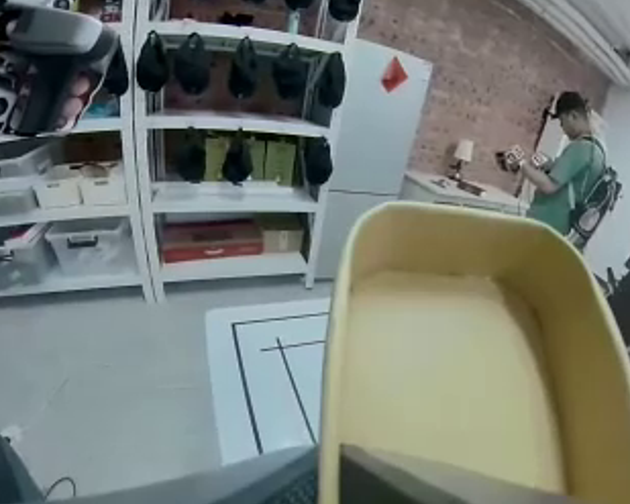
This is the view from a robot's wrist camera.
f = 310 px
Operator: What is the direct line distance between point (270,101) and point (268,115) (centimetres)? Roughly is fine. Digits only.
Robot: 14
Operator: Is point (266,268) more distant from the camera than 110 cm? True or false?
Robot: True.
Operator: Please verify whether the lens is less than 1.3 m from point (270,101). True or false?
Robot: False.
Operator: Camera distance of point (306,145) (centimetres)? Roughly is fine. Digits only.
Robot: 170
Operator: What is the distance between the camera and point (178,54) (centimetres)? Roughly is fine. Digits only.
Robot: 118
